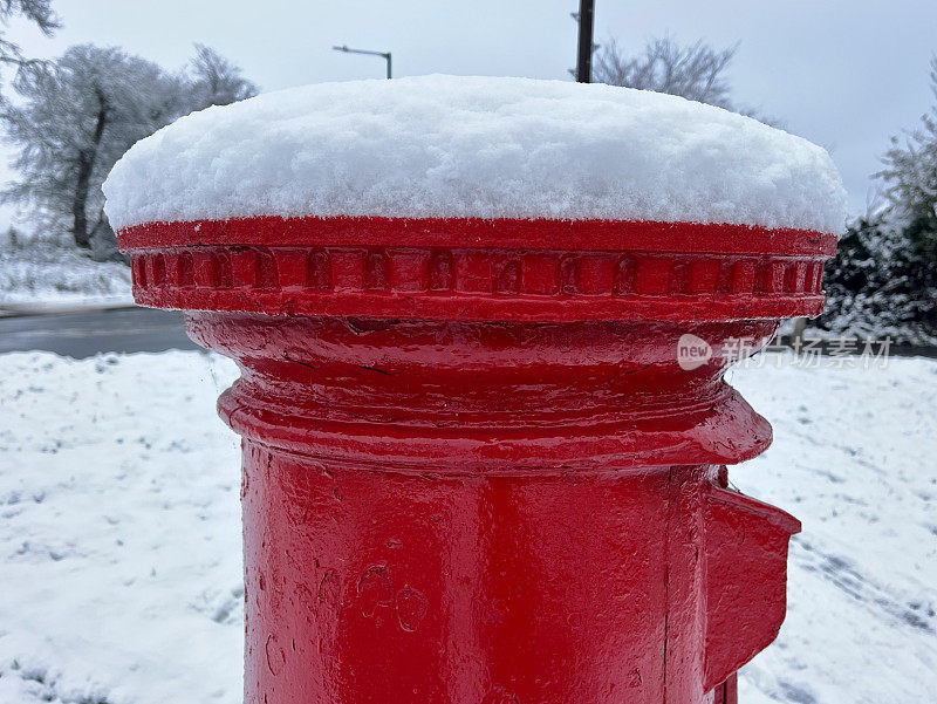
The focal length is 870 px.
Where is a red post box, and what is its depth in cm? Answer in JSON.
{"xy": [494, 445], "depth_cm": 72.6}
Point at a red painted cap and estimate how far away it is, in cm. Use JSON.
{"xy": [477, 270], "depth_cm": 65.7}
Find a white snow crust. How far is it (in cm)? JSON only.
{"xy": [473, 157], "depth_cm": 65.2}
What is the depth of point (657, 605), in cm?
82.5
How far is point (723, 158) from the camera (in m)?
0.704
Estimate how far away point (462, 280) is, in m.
0.657
